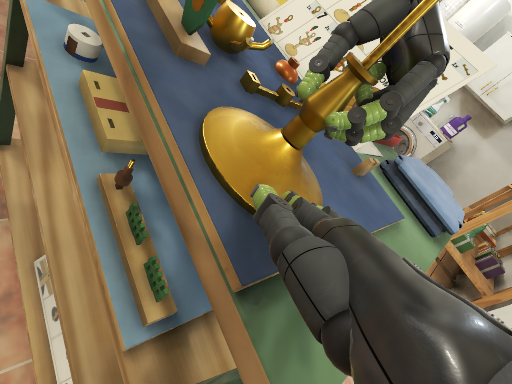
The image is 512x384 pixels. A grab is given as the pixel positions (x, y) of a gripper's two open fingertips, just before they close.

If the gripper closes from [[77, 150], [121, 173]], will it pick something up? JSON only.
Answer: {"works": false, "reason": "finger_hits_object"}

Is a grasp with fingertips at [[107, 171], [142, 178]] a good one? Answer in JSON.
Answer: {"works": true}

